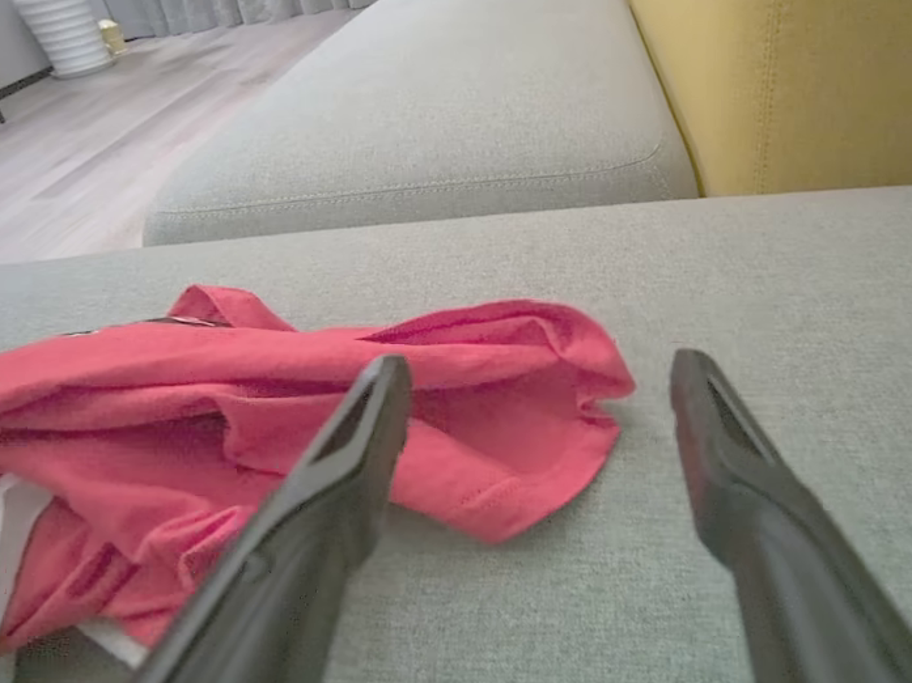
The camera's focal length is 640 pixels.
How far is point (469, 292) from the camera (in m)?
0.343
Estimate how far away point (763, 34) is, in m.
0.482
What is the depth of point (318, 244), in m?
0.433
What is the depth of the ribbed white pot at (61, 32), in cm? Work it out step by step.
True size: about 28.6 cm
Endpoints: (38, 41), (98, 19)
Size in the image = sqrt((98 - 38)^2 + (41 - 19)^2) = 64 px
Distance = focal length * true size / size in the image = 640 * 28.6 / 64 = 286.0 cm
